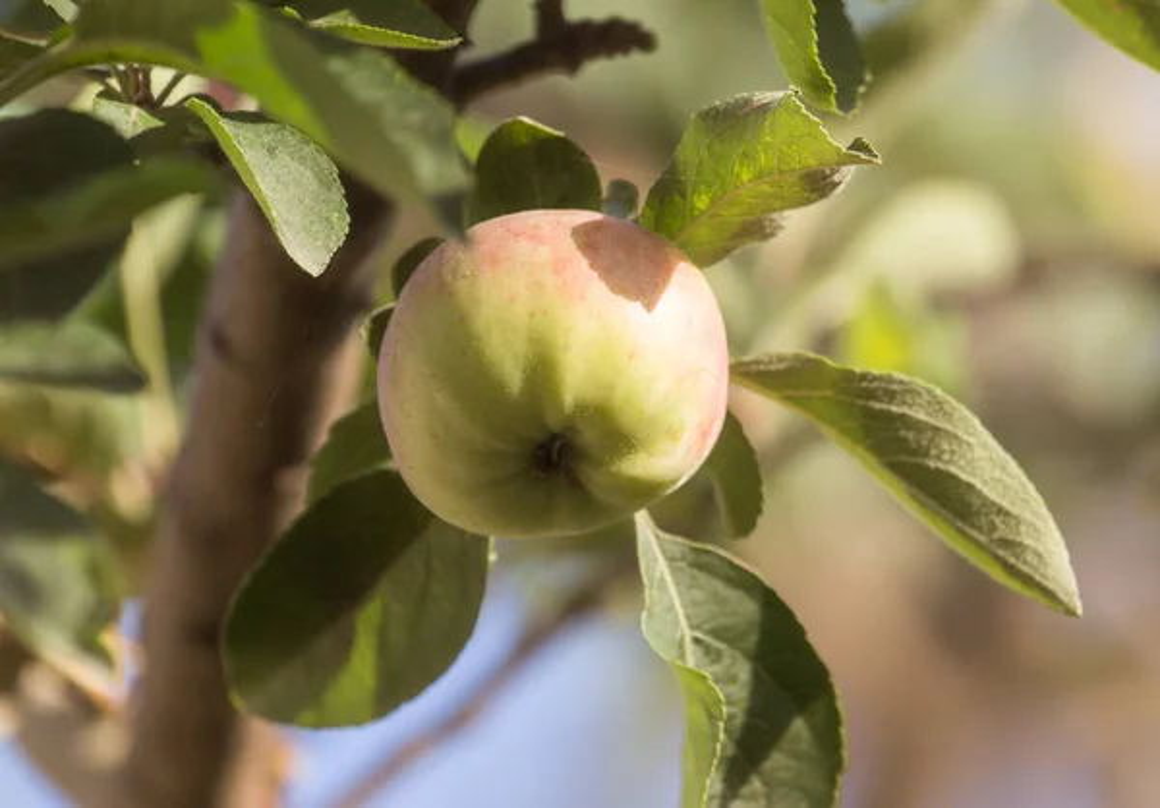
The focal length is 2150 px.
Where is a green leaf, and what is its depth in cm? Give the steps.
Pixel: (930, 466)
Edges: (772, 354), (1081, 609)
Size in the image = sqrt((1081 - 772)**2 + (609 - 354)**2) = 401 px
True size ~ 8.0 cm
Depth = focal length * true size / size in the image = 2150 * 8.0 / 401 = 42.9 cm
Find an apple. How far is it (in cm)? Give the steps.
Pixel: (551, 374)
Edges: (389, 439), (718, 308)
Size in the image = sqrt((718 - 389)**2 + (439 - 308)**2) = 354 px
True size ~ 6.5 cm
Depth = focal length * true size / size in the image = 2150 * 6.5 / 354 = 39.5 cm
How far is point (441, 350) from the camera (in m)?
0.388
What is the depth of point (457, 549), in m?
0.441
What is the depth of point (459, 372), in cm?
38.8
